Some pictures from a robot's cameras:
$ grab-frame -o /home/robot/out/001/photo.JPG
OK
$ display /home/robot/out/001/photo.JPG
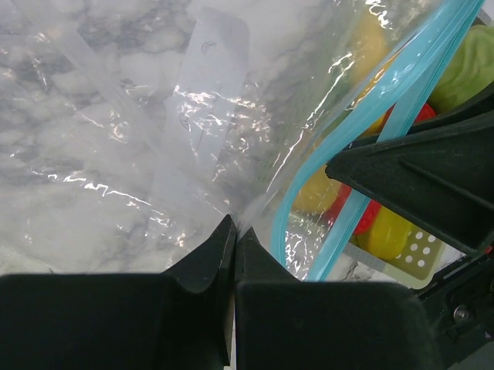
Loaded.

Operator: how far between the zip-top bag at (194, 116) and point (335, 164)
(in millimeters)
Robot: 190 millimetres
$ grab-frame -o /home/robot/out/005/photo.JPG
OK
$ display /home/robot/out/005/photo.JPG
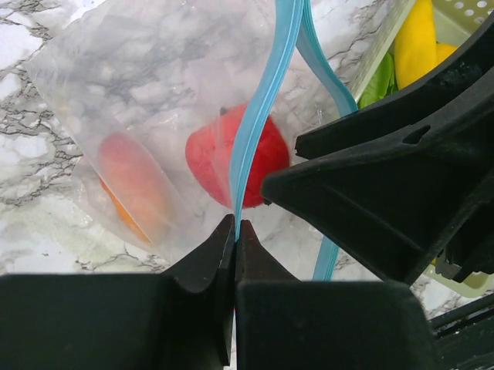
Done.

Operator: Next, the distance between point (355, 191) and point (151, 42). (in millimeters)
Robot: 293 millimetres
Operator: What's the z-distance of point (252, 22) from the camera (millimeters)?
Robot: 332 millimetres
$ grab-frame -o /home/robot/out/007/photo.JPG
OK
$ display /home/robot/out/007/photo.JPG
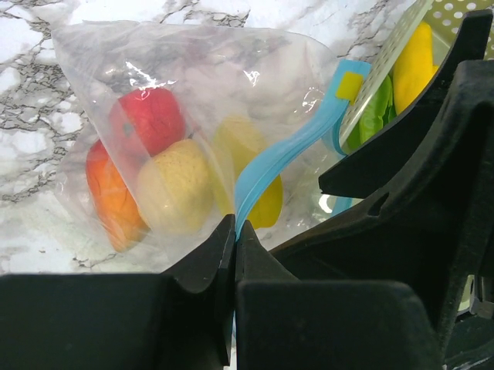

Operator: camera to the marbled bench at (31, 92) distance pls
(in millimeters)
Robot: 307 millimetres
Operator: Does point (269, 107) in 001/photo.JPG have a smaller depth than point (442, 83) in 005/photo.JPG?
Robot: no
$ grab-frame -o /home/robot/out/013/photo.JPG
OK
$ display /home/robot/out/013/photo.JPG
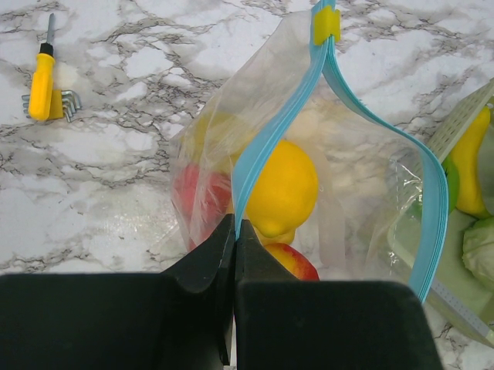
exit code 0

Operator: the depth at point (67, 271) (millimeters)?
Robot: 328 millimetres
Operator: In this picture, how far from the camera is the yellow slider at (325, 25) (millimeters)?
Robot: 128 millimetres
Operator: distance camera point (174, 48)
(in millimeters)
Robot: 387 millimetres
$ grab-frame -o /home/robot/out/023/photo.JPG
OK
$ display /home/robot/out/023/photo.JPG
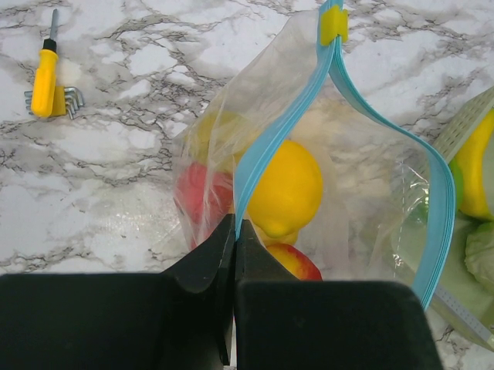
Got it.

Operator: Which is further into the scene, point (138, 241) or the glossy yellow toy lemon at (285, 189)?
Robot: point (138, 241)
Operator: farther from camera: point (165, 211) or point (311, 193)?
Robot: point (165, 211)
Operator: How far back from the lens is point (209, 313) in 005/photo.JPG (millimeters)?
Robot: 56 millimetres
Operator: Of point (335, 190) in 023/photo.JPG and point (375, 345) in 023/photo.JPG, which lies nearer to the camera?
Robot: point (375, 345) in 023/photo.JPG
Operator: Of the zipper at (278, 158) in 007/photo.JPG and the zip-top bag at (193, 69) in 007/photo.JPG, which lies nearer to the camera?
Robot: the zipper
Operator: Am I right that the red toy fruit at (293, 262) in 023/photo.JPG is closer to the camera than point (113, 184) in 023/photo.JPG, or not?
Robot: yes
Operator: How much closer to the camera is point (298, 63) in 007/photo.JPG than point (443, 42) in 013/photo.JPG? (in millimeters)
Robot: 105 millimetres
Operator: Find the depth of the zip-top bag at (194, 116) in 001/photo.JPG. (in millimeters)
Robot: 307 millimetres
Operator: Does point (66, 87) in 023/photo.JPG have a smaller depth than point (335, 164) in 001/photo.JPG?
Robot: no
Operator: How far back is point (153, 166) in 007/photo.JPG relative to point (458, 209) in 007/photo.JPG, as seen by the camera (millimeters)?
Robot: 181 millimetres
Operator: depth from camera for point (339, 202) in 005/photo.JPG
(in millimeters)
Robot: 130 millimetres
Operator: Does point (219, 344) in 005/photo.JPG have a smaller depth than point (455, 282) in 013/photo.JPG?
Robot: yes
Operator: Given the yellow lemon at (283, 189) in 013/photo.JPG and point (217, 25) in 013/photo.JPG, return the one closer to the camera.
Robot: the yellow lemon at (283, 189) in 013/photo.JPG
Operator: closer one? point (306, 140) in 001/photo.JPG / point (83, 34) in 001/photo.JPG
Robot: point (83, 34) in 001/photo.JPG
